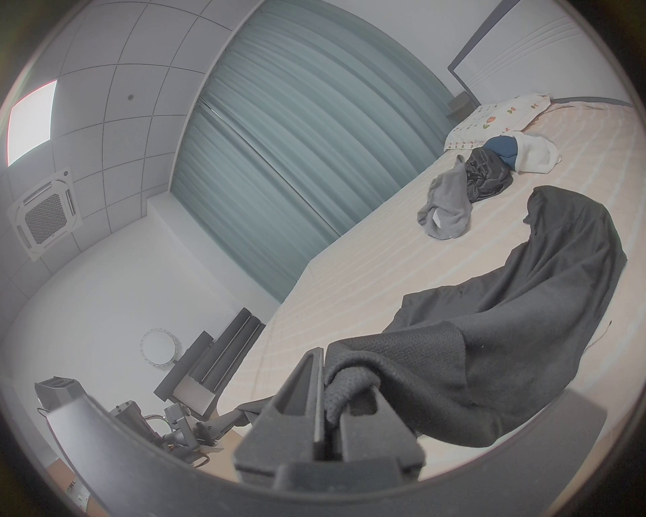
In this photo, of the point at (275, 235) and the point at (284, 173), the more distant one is the point at (275, 235).
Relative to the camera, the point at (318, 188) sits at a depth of 1.65 m.
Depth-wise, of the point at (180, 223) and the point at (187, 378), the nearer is the point at (187, 378).
